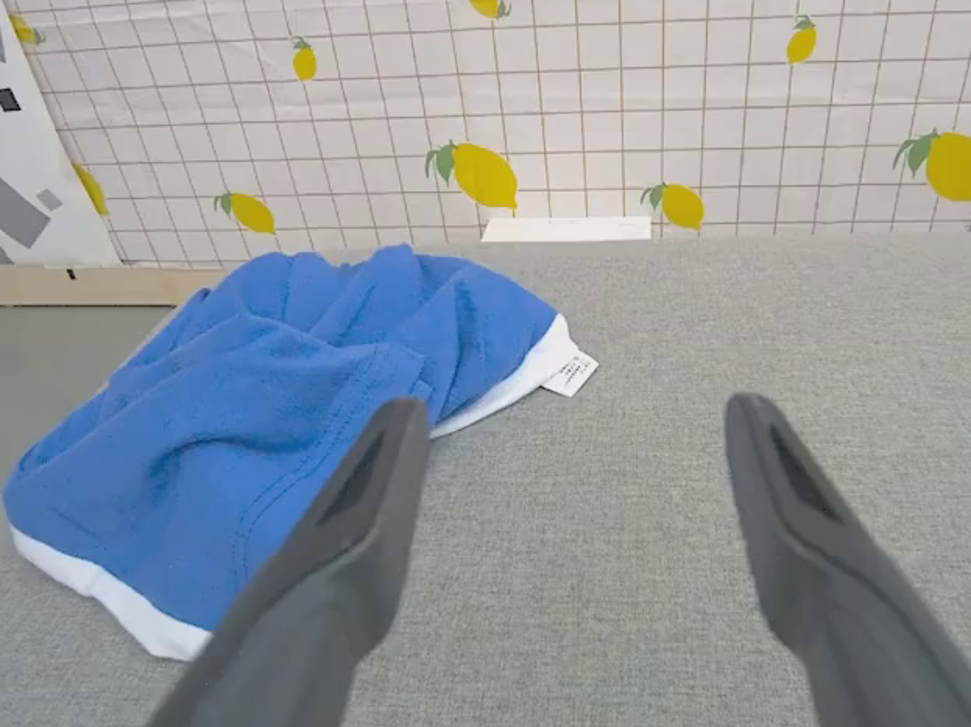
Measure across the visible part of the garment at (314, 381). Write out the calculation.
Actual span ≈ 21.1 cm
Opposite edges: (59, 581), (467, 262)
Span in the image = √((467 - 59)² + (581 - 262)²) = 518 px
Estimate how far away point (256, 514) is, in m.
0.25
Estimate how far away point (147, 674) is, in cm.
25.5
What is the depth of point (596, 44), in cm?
86.2
